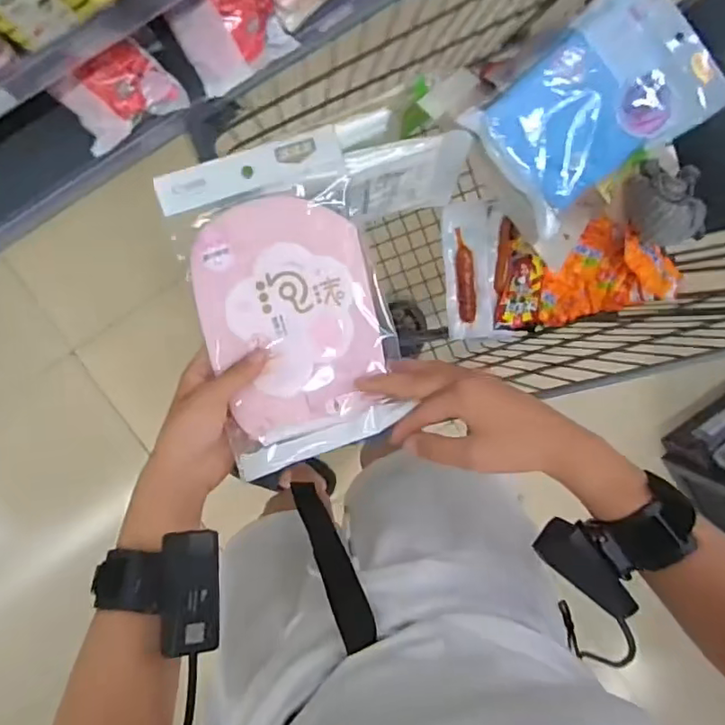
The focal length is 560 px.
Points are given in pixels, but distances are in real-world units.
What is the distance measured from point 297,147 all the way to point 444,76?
38.5cm

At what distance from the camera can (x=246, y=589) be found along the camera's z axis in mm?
535

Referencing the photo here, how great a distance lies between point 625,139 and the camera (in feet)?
2.125

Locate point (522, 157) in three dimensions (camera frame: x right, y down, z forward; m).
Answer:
(0.183, -0.235, 0.648)

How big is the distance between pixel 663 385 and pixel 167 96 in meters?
1.307

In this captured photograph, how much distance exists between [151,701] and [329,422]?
0.201 meters

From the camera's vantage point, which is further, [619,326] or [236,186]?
[619,326]

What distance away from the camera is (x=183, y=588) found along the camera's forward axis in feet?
1.092

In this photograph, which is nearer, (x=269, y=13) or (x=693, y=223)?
(x=693, y=223)

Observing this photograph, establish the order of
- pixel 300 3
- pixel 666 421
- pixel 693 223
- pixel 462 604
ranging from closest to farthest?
pixel 462 604 < pixel 693 223 < pixel 300 3 < pixel 666 421

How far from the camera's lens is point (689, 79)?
2.099 feet

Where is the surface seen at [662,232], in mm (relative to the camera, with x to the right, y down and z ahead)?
(378, -164, 711)

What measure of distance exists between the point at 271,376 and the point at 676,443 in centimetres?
117.4

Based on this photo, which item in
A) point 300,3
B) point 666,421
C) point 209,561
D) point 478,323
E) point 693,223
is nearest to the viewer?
point 209,561

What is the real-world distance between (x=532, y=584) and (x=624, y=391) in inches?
48.96

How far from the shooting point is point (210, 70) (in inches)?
38.48

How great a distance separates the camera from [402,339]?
834mm

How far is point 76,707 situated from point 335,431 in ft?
0.727

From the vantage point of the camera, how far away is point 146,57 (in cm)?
95.7

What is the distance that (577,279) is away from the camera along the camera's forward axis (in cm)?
80.4

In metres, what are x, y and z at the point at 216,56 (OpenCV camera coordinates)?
(-0.250, -0.523, 0.965)

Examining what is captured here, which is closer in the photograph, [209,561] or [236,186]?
[209,561]

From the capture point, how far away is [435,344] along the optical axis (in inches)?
32.76
